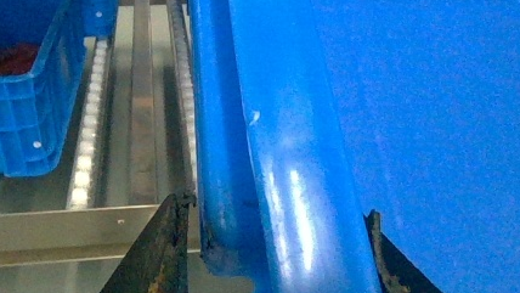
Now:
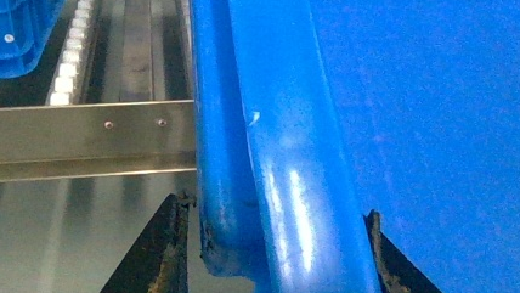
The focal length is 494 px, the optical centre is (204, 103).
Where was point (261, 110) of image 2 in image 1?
moved
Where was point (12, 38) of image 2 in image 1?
[40, 144]
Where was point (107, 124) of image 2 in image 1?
[120, 221]
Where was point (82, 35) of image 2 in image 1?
[95, 123]
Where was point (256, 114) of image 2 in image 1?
moved
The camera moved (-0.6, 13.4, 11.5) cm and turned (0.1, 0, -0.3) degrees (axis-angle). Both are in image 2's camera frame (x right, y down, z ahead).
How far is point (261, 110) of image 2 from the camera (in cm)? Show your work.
In image 1: it moved, so can't triangulate
Depth ≈ 8.0 cm
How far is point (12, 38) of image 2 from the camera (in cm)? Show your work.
In image 1: (40, 144)
Lens distortion: small
Corrected for the turn = (40, 144) rotated by (-0.1, 0, 0.3) degrees = (40, 144)
Disparity in y = 144 - 38 = 106 px
Pixels from centre = 144 - 103 = 41 px
Depth = (focal length × move down - pixels from centre × move ahead) / disparity = (494 × 13.4 - 41 × 11.5) / 106 = (6619.6 - 471.5) / 106 = 6148.1 / 106 = 58.0 cm
